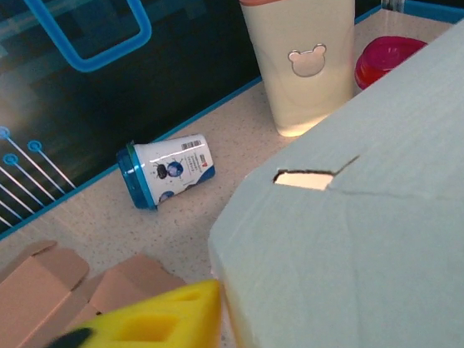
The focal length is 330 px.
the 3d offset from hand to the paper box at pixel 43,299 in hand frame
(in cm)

left: 26.1, down: 22.3, forward: 20.0

